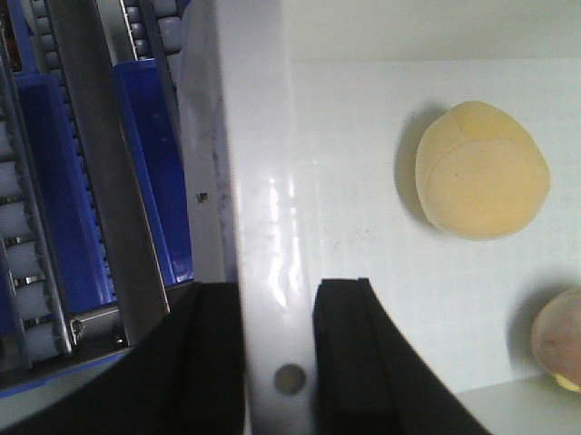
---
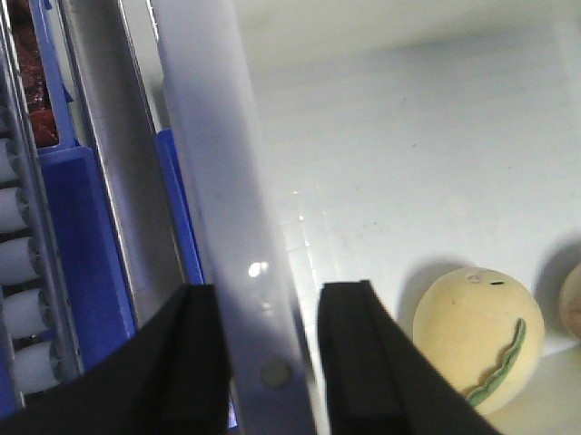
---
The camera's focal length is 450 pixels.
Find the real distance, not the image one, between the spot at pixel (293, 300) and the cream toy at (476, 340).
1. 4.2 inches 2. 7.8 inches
2.
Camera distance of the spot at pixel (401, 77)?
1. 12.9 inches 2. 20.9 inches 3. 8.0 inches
1.
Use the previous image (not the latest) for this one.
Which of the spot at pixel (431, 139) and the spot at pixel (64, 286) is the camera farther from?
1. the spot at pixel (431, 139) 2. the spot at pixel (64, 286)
2.
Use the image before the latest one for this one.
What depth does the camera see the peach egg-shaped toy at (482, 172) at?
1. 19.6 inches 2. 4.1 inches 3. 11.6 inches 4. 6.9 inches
3.
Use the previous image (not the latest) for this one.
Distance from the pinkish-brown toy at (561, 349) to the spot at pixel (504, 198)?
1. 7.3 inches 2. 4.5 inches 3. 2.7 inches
2.
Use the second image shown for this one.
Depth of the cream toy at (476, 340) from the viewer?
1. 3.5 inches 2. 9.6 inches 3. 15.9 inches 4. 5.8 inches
2.
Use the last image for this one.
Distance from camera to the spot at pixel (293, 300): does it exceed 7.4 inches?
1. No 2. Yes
1.
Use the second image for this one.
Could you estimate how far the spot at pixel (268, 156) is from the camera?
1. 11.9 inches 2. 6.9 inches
1.
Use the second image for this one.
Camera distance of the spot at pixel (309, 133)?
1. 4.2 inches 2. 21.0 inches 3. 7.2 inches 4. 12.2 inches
4.
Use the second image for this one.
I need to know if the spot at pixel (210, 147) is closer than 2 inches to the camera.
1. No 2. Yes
1.
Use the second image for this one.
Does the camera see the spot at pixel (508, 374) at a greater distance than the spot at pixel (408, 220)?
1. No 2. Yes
1.
